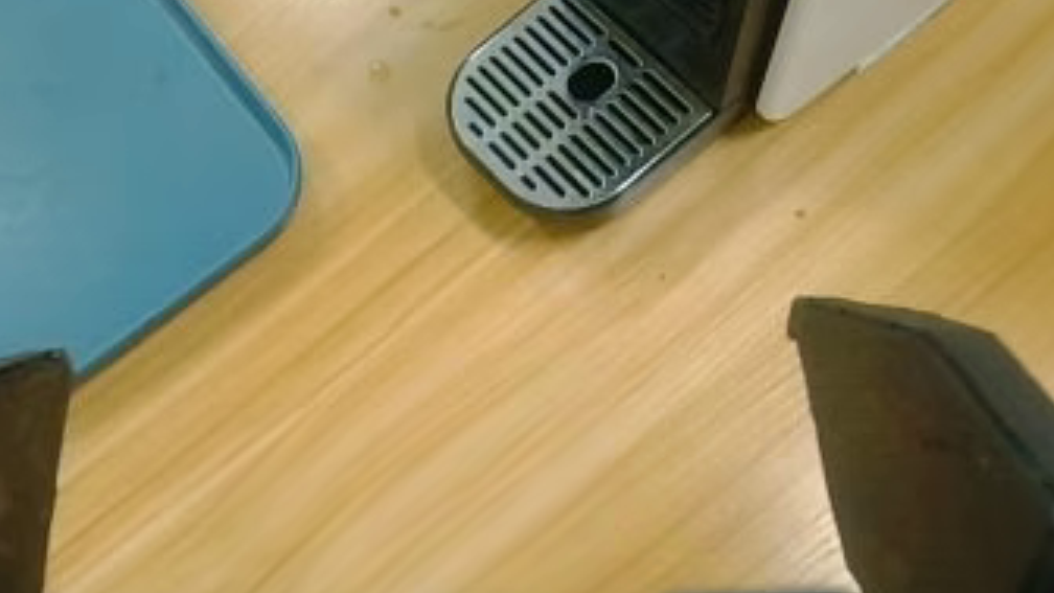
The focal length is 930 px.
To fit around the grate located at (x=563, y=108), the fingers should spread 8.0 cm.
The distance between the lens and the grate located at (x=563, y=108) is 34.8 cm.
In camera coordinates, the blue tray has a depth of 40.1 cm.
